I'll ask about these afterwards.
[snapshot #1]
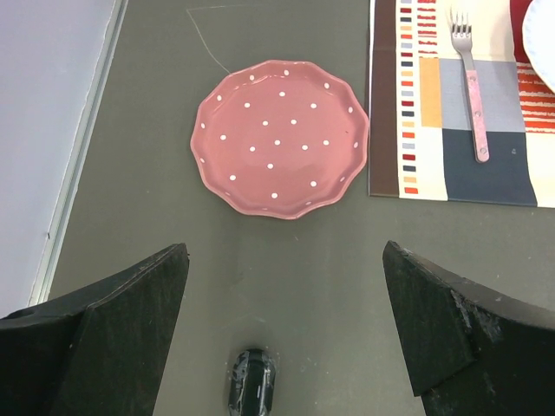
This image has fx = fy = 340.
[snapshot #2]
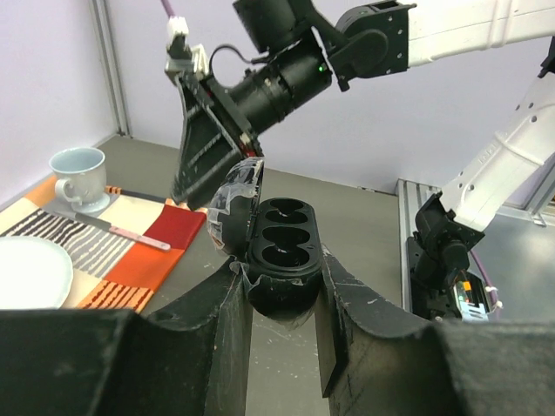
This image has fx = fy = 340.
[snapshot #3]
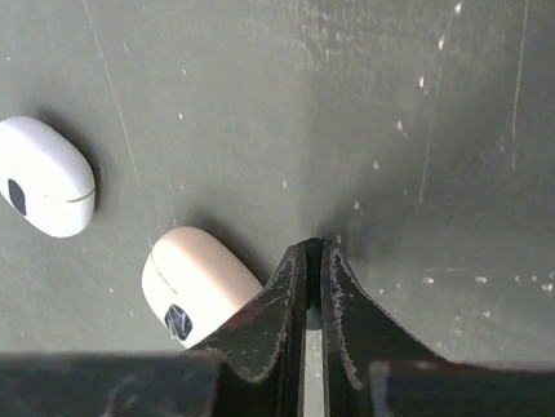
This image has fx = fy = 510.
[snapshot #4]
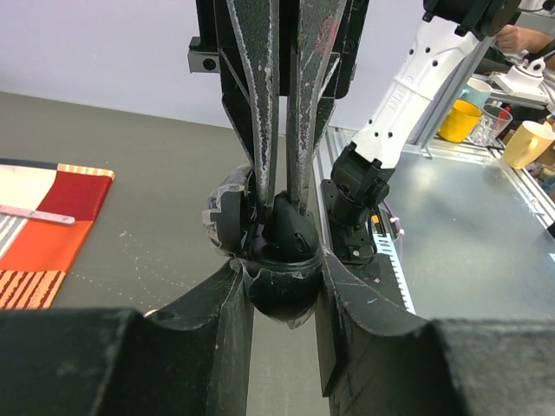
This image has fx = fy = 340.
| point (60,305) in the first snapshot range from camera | 8.2 centimeters |
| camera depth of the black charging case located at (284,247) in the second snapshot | 12.5 centimeters |
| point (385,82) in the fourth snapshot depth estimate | 76.7 centimeters |
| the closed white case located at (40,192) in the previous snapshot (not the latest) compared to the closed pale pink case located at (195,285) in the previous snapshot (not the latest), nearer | the closed pale pink case |
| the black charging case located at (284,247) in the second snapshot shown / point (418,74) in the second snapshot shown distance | 67.0 centimeters |
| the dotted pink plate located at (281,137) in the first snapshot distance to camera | 38.9 centimeters |
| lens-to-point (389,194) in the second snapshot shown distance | 82.7 centimeters |
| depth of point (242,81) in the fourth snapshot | 13.0 centimeters |
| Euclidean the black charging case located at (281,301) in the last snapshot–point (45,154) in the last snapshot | 64.0 centimeters |
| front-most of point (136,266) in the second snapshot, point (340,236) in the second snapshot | point (136,266) in the second snapshot |
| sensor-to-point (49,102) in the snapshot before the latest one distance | 22.8 centimeters |
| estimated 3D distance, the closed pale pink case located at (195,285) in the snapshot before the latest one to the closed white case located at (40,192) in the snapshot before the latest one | 8.5 centimeters |
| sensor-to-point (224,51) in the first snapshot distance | 44.2 centimeters |
